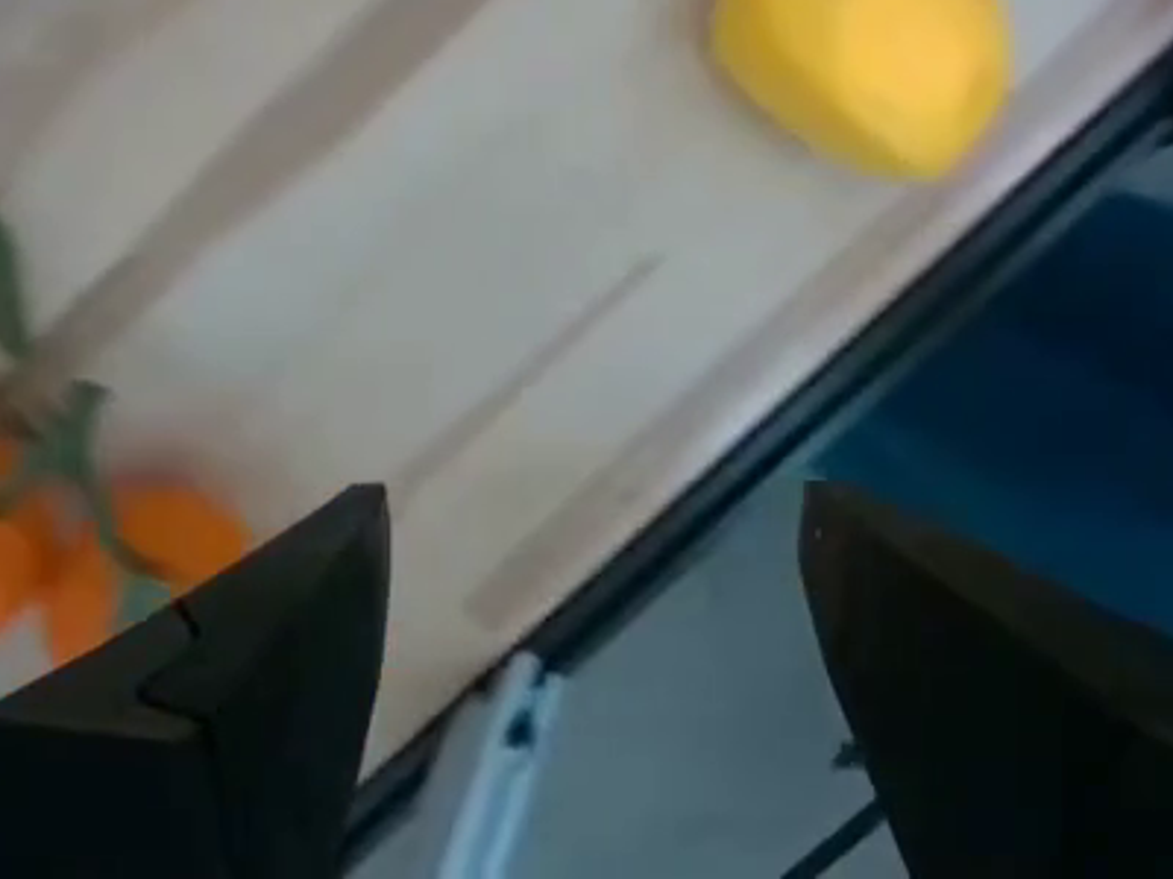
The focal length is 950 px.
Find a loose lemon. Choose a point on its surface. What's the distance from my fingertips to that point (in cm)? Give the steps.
Where the fingertips would meet: pixel (595, 527), depth ~ 11.0 cm
Loose lemon: pixel (860, 27), depth ~ 17.5 cm
Ahead = object depth - fingertip depth = 17.5 - 11.0 = 6.5 cm
Right of the fingertips ~ 5.5 cm
Down from the fingertips ~ -8.1 cm
Total distance = sqrt(ahead**2 + right**2 + down**2) = sqrt(6.5**2 + 5.5**2 + (-8.1)**2) = 11.8 cm
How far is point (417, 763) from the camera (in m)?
0.27
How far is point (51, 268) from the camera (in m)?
0.19
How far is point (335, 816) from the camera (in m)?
0.09
